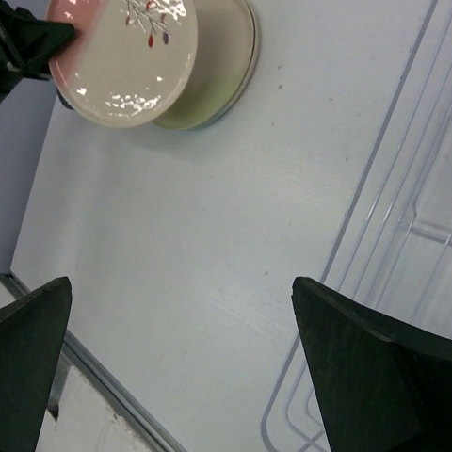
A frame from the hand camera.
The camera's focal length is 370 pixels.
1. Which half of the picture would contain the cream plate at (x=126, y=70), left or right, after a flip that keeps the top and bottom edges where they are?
right
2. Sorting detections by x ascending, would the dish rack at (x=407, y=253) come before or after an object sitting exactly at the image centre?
after
